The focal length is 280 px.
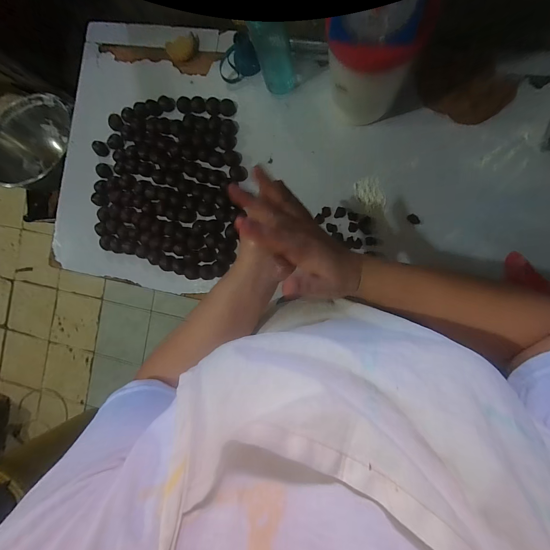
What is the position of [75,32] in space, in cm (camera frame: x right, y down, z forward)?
(-57.2, -69.5, 81.0)

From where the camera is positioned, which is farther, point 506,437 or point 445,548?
point 506,437

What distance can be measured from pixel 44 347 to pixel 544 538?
2.307m

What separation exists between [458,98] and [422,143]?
0.097 meters

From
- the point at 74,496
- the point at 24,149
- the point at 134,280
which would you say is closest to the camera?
the point at 74,496

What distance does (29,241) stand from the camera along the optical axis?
5.570ft

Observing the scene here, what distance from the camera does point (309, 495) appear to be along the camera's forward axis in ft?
0.534

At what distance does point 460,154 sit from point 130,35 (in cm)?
85.6

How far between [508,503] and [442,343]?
10.9 cm

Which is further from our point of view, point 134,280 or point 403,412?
point 134,280

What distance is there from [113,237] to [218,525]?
75.0 centimetres

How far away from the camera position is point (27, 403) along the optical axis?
188.1 centimetres

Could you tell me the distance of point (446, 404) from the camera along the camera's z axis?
0.586 ft

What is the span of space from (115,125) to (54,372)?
1.753 meters

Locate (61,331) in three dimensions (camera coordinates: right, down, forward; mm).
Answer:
(-1302, 344, 1728)

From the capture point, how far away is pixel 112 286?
61.40 inches

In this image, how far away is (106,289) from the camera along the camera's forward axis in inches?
61.90

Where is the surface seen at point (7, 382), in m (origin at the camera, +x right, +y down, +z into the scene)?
(-1.786, 0.719, 1.890)

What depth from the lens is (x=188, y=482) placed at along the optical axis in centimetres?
16.7

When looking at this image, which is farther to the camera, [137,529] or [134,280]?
[134,280]

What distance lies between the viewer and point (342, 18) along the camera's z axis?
395 millimetres

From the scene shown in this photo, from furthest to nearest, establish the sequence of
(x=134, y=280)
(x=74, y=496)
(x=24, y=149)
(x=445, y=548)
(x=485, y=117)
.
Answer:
(x=24, y=149) > (x=134, y=280) > (x=485, y=117) > (x=74, y=496) > (x=445, y=548)

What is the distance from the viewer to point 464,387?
18.8cm
